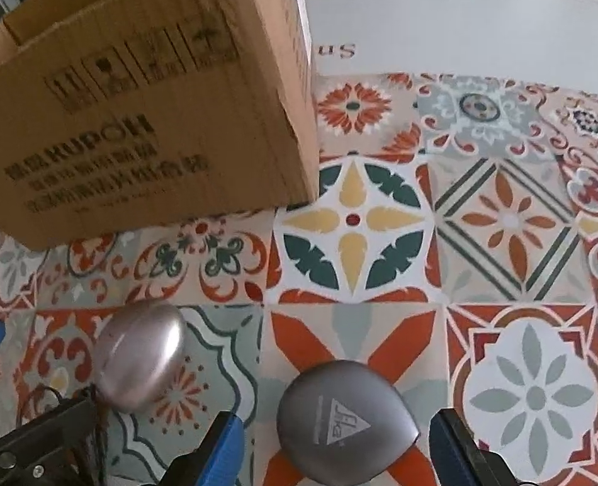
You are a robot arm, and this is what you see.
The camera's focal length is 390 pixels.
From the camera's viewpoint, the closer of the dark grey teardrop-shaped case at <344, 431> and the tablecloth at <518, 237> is the dark grey teardrop-shaped case.
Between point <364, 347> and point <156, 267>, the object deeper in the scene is point <156, 267>.
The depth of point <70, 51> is 0.12 m.
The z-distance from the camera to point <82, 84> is 0.13 m.
